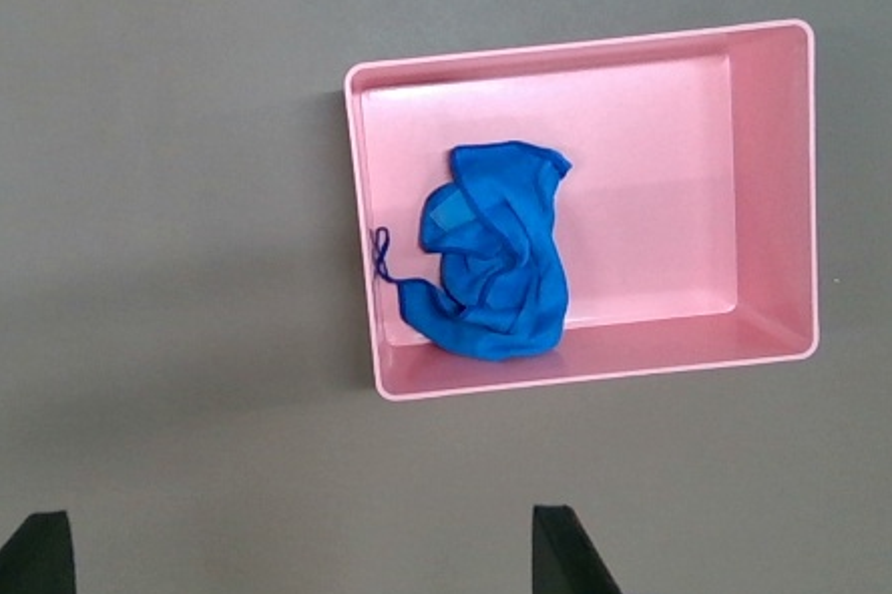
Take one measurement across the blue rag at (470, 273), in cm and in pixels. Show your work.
Actual size ≈ 16.8 cm
Opposite edges: (469, 355), (472, 145)
Size in pixels = √((472 − 469)² + (355 − 145)²) = 210 px
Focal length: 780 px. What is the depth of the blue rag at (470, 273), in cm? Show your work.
Depth = focal length × actual size ÷ size in pixels = 780 × 16.8 ÷ 210 = 62.4 cm
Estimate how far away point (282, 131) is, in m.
0.638
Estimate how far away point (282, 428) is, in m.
0.677
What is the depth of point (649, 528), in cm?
68.9
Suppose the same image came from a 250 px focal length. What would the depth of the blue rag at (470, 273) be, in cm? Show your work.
Depth = focal length × actual size ÷ size in pixels = 250 × 16.8 ÷ 210 = 20.0 cm
